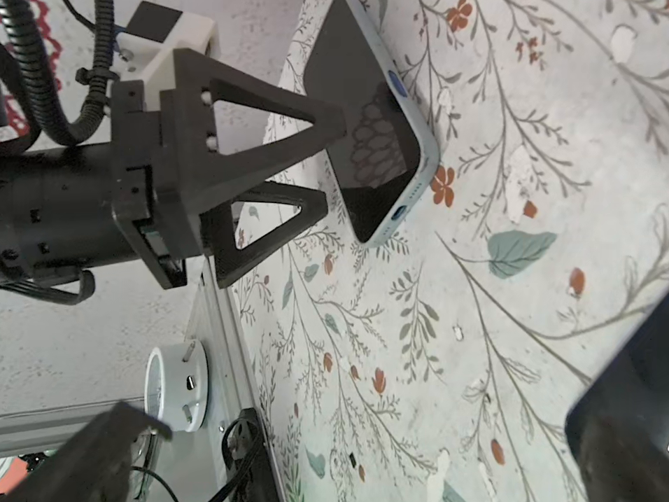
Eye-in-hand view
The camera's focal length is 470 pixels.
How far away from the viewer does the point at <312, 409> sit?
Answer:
33.0 centimetres
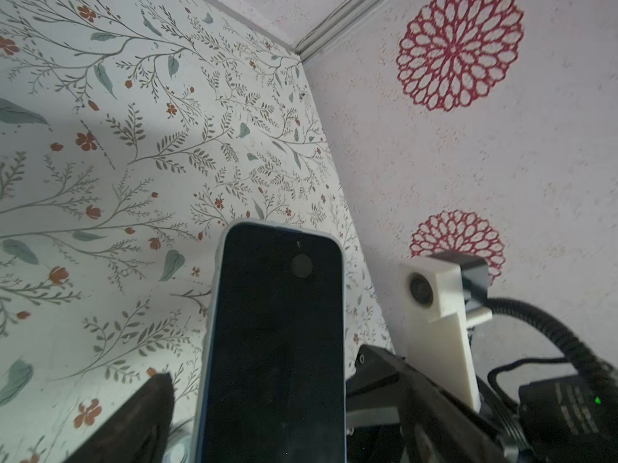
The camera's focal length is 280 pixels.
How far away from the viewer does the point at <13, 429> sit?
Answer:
15.8 centimetres
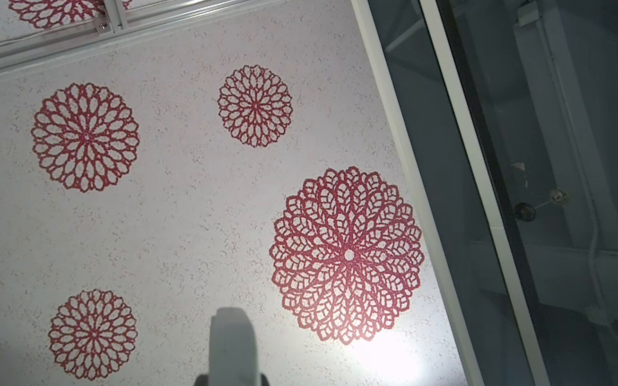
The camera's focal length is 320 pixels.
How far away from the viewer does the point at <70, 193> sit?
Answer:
54.2 centimetres
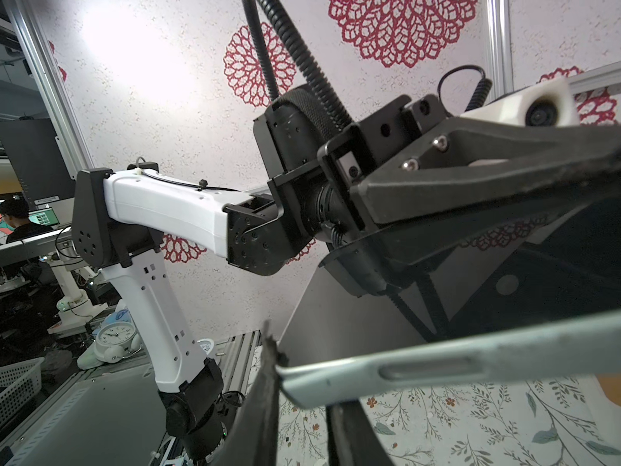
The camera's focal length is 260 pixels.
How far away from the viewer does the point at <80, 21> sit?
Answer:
56.5 centimetres
